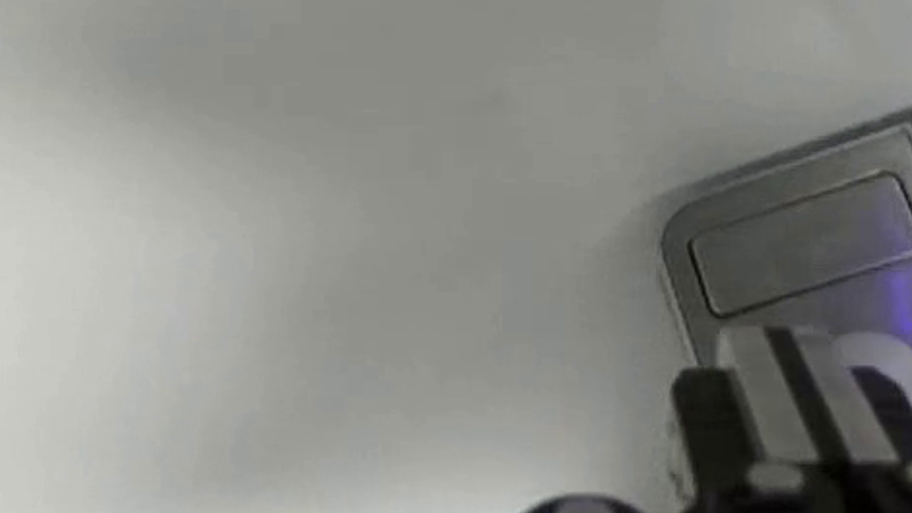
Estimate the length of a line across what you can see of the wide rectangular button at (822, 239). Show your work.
True size ≈ 5.9 cm
Opposite edges: (699, 279), (911, 211)
Apparent size = sqrt((911 - 699)^2 + (279 - 211)^2) = 223 px
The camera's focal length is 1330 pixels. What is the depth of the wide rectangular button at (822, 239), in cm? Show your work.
Depth = focal length * true size / apparent size = 1330 * 5.9 / 223 = 35.2 cm
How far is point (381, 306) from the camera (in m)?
0.412
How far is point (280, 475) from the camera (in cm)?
49.7
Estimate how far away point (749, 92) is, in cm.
36.0
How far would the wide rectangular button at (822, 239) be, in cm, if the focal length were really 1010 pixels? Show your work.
Depth = focal length * true size / apparent size = 1010 * 5.9 / 223 = 26.7 cm
